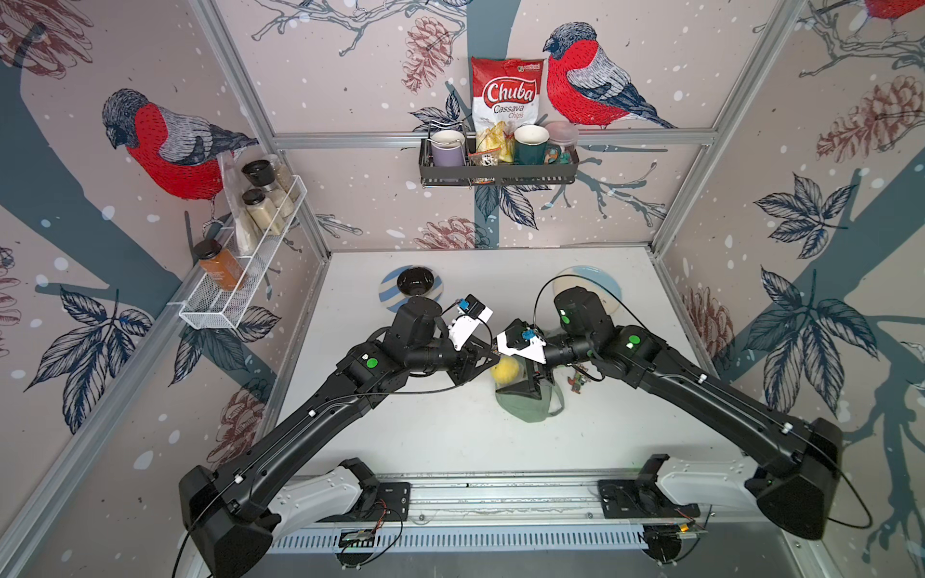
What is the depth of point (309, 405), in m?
0.455
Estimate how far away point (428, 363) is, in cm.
57.6
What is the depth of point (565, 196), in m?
1.161
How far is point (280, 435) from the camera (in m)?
0.433
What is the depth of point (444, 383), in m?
0.920
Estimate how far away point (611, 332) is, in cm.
57.1
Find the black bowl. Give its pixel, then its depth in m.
(411, 277), 1.076 m
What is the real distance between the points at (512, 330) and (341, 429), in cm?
32.7
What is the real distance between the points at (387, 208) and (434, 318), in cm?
72.1
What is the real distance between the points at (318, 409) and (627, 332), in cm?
46.6
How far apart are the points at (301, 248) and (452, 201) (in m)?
0.518
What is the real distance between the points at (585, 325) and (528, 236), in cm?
73.1
